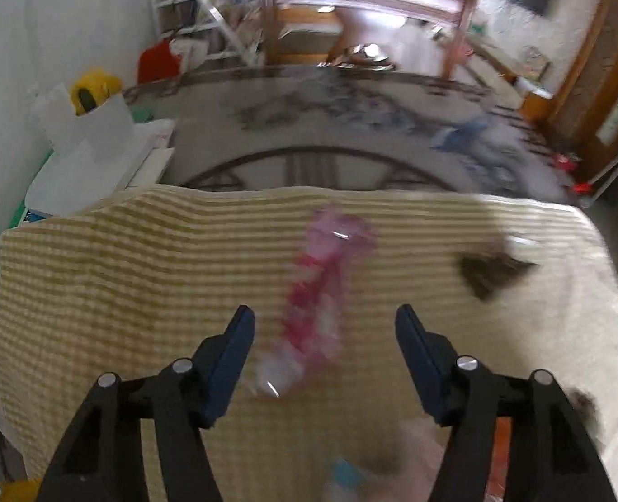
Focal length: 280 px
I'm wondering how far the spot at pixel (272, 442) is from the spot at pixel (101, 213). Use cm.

21.6 centimetres

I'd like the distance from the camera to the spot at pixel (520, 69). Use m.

1.646 metres

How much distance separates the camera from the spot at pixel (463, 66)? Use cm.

224.5 centimetres

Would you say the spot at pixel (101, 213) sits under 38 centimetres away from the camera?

yes

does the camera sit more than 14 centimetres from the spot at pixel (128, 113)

yes

